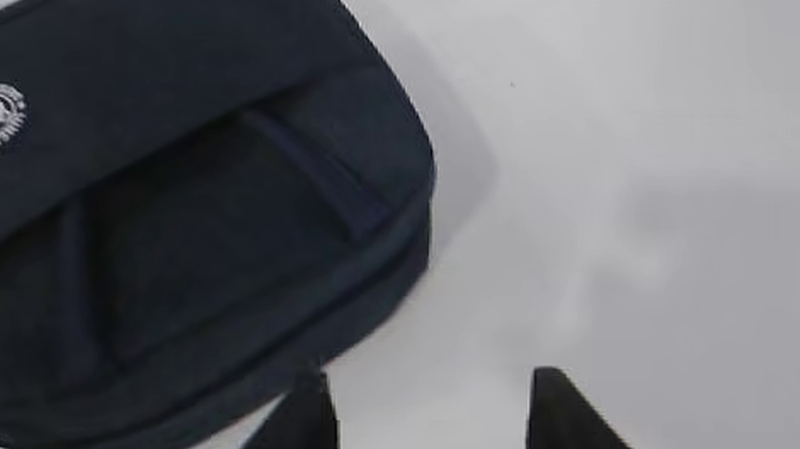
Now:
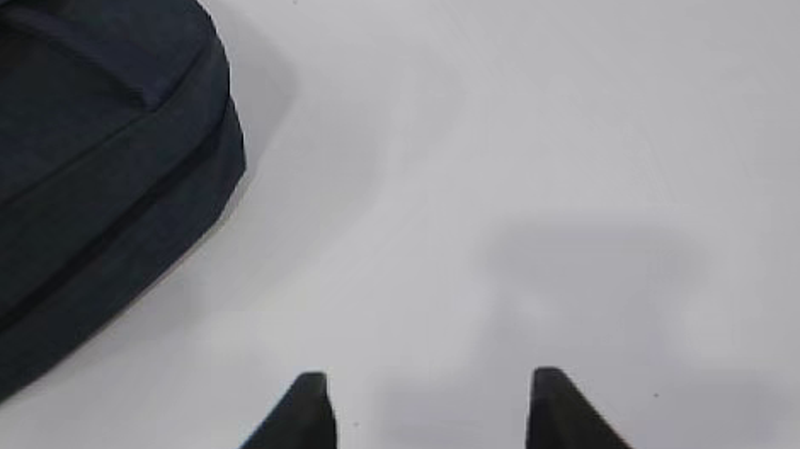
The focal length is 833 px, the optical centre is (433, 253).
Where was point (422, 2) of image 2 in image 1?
[648, 112]
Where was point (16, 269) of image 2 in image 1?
[197, 373]
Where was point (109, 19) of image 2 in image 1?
[335, 135]
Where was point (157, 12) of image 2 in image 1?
[381, 135]
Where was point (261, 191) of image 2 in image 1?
[438, 295]
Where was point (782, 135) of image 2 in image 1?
out of view
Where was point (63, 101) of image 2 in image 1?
[275, 215]
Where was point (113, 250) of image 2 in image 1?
[288, 353]
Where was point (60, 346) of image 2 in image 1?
[221, 425]
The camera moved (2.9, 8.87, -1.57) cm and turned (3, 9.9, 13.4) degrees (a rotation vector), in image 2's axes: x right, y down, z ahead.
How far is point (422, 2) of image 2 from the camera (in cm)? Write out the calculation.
Same point in image 1: (648, 112)
Lens distortion: small
With the camera's turn undone = (648, 112) rotated by (-3, -9.9, -13.4) degrees = (468, 131)
Disparity in y = 131 - 2 = 129 px
Pixels from centre = 131 - 253 = -122 px
Depth = (focal length · move down - pixels from centre · move ahead) / disparity = (833 · 8.87 - (-122) · (-1.57)) / 129 = (7388.71 - 191.54) / 129 = 7197.17 / 129 = 55.8 cm
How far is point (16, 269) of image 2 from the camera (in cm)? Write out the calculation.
Same point in image 1: (197, 373)
Lens distortion: small
With the camera's turn undone = (197, 373) rotated by (-3, -9.9, -13.4) degrees = (73, 500)
Disparity in y = 500 - 269 = 231 px
Pixels from centre = 500 - 253 = 247 px
Depth = (focal length · move down - pixels from centre · move ahead) / disparity = (833 · 8.87 - 247 · (-1.57)) / 231 = (7388.71 - (-387.79)) / 231 = 7776.5 / 231 = 33.7 cm
